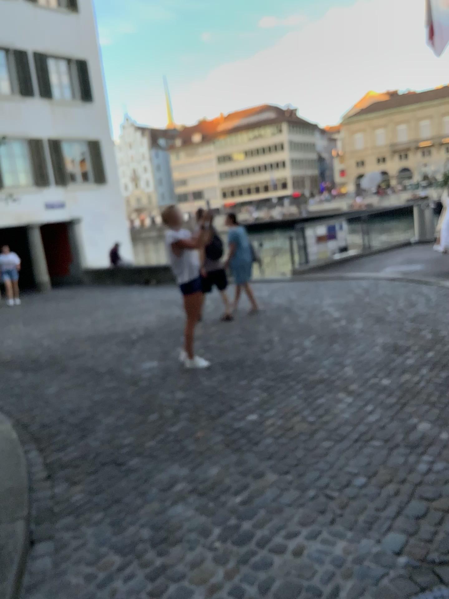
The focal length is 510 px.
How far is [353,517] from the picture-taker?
94.4 inches

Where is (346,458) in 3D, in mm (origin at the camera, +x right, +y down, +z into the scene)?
(724, 978, 2992)

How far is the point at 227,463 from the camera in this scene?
3.11 metres

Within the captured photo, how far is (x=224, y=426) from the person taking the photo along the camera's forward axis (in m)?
3.70

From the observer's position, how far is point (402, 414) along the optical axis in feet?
11.7

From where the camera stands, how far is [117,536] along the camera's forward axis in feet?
8.18

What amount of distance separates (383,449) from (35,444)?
2514 millimetres

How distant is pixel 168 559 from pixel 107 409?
2256mm

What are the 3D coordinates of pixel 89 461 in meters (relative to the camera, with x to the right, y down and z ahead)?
(-0.91, 1.13, 3.41)

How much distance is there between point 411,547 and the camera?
214cm

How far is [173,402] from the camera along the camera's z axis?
172 inches

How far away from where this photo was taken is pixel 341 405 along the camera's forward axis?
3.84 m

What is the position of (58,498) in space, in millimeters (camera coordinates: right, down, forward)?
(-963, 1198, 2957)

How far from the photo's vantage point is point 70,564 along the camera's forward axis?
2.33 m

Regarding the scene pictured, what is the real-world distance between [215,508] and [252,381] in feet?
6.87

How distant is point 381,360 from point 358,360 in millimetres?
216
